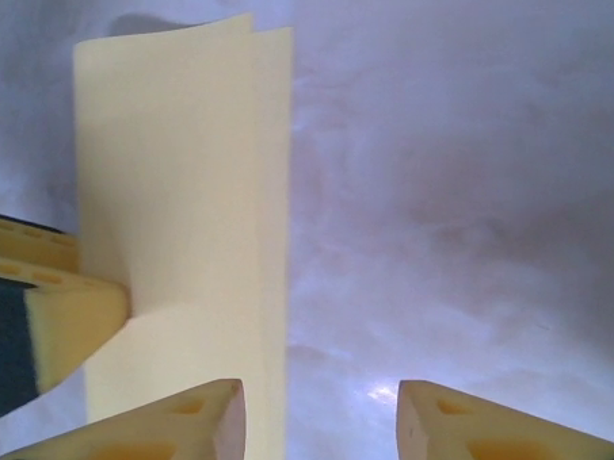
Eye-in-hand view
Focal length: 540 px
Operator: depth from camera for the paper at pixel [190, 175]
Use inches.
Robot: 7.2 inches
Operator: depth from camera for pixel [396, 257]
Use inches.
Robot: 5.2 inches
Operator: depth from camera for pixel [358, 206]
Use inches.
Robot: 5.5 inches
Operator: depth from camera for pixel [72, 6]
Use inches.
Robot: 8.9 inches
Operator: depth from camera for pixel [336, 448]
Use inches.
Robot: 6.0 inches
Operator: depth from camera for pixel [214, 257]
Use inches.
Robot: 7.1 inches
